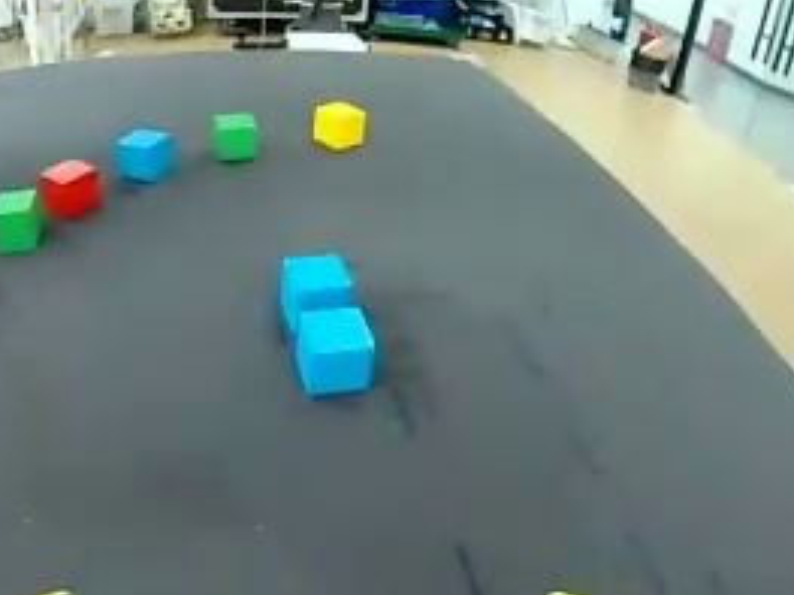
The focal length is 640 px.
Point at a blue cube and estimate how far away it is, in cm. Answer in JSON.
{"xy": [336, 339], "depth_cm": 29.3}
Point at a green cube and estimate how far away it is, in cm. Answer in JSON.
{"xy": [16, 221], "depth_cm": 36.0}
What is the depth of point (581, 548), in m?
0.254
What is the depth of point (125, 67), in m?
0.653
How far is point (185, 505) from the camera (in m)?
0.253
